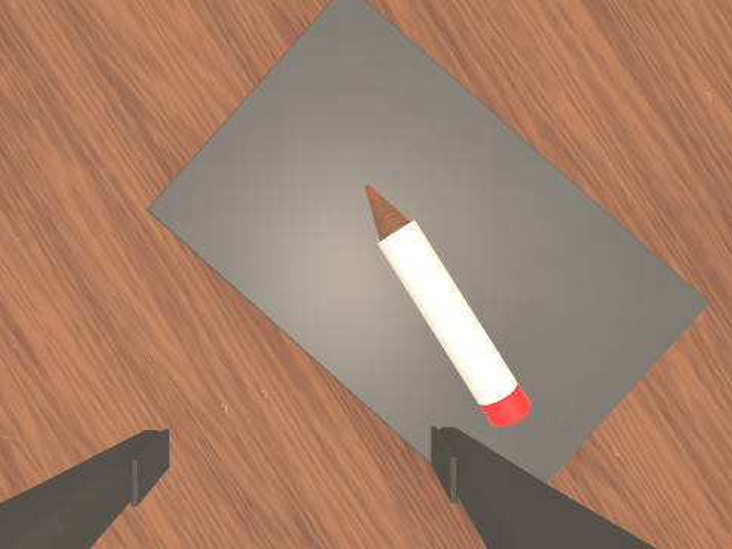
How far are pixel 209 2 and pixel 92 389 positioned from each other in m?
0.197

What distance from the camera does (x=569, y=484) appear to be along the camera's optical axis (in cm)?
25.3

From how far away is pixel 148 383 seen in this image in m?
0.241

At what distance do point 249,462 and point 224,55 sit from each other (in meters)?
0.198

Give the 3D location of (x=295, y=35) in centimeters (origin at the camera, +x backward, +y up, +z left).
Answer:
(-24.5, 11.6, 3.5)

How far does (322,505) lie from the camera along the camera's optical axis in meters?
0.246

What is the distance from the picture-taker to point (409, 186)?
8.04 inches

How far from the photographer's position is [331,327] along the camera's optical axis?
0.202 m

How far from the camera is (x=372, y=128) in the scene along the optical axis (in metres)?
0.204

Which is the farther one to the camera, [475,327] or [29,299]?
[29,299]

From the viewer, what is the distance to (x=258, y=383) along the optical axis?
24.4 centimetres

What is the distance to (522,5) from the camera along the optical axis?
252mm

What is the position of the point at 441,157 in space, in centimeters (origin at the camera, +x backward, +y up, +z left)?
(-20.5, 4.6, -3.0)

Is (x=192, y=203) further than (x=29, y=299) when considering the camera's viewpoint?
No

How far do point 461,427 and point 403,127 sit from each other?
121mm

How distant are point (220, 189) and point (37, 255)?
0.112 m

